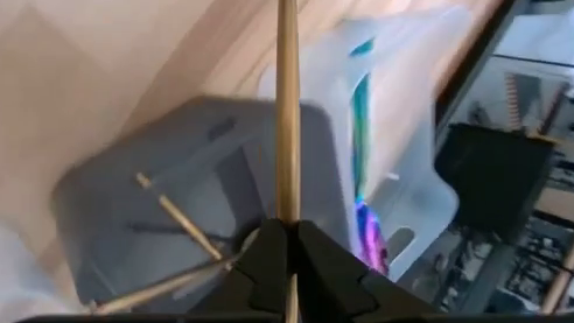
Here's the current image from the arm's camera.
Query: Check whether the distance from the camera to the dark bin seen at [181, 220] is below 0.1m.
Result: Nope.
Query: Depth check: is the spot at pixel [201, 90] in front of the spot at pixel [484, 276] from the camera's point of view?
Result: Yep.
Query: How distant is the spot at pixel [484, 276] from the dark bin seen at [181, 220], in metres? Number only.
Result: 2.56
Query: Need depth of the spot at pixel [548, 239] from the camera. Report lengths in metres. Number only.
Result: 2.48
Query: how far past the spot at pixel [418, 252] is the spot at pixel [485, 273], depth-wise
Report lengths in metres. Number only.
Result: 2.03
